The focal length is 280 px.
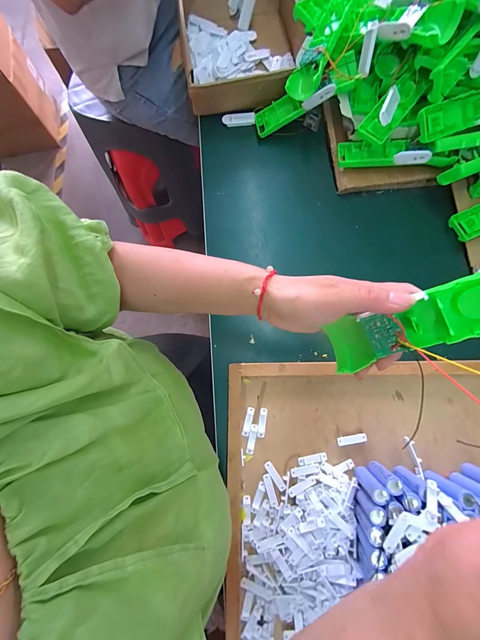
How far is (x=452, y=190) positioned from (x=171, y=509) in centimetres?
56.5

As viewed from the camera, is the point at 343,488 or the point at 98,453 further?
the point at 343,488

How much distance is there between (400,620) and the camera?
0.446 feet

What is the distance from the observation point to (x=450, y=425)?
1.210ft

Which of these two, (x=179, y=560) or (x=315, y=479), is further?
(x=315, y=479)

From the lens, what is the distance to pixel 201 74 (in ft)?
1.546

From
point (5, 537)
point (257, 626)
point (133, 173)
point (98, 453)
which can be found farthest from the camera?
point (133, 173)

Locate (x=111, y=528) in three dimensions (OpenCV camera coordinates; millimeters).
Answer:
(-87, 141, 187)

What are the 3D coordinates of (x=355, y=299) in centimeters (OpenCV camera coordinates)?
(8.5, -1.5, 20.3)

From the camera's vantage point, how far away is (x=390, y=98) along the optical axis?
15.18 inches

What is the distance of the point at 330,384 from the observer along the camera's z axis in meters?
0.380

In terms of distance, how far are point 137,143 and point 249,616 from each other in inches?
38.71

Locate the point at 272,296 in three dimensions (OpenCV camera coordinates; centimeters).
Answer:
(2.8, -1.9, 23.4)

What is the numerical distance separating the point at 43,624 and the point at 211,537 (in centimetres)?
13.7

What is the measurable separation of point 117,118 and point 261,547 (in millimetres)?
972

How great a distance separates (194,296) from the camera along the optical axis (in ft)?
0.900

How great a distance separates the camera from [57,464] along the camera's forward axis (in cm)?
16.9

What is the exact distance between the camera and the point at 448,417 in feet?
1.218

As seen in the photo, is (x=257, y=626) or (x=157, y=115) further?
(x=157, y=115)

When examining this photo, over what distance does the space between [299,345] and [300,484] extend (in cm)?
17.9

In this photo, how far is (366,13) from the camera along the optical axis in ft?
1.330

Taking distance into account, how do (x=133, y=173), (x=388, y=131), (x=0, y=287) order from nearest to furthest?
(x=0, y=287) → (x=388, y=131) → (x=133, y=173)

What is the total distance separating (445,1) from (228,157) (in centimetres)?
33.5
